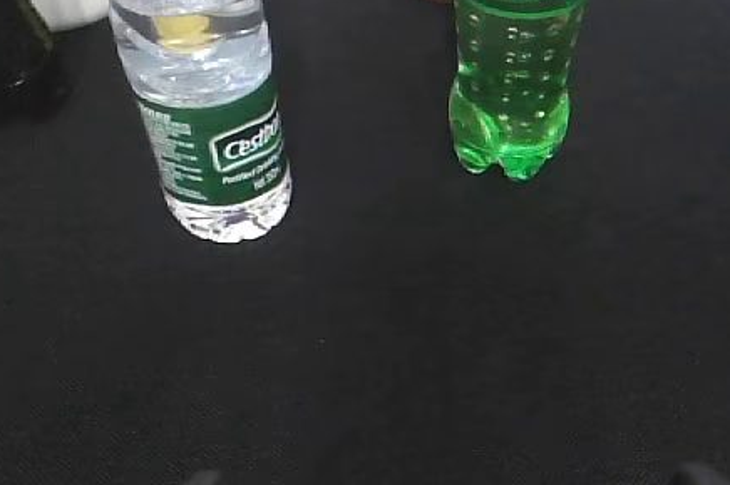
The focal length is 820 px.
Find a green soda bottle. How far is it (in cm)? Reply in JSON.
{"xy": [509, 107], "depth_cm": 37.3}
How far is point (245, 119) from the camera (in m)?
0.323
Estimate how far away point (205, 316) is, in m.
0.345
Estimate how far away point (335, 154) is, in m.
0.413
